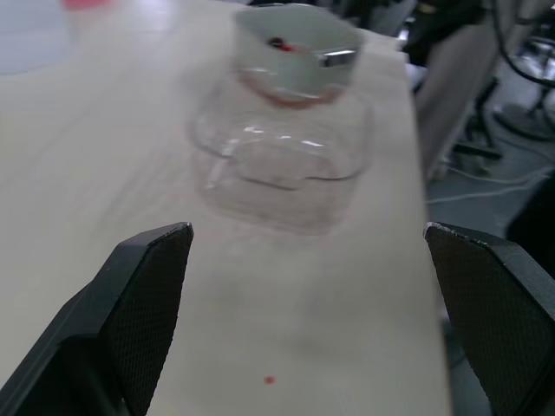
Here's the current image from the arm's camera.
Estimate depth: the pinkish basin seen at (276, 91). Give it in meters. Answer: 0.422 meters.
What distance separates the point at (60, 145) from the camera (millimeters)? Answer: 342 millimeters.
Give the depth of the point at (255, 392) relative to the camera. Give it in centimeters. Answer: 20.7 centimeters.
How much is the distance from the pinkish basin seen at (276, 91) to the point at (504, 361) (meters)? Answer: 0.399 meters.
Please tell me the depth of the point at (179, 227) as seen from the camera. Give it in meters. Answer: 0.093 meters.
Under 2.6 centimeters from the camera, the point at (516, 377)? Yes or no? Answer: No.
